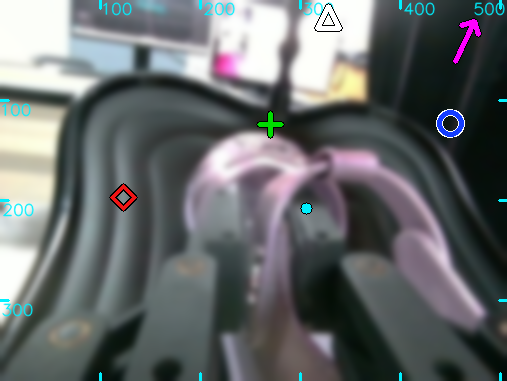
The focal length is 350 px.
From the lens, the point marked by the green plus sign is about 26.2cm away.
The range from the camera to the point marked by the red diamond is 18.3cm.
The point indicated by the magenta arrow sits 131.1cm from the camera.
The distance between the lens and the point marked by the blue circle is 140.1cm.
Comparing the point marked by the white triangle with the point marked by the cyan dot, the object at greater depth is the point marked by the white triangle.
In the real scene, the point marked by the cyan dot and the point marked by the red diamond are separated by 12.2cm, point to point.
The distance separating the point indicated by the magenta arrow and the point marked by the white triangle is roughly 57.3cm.
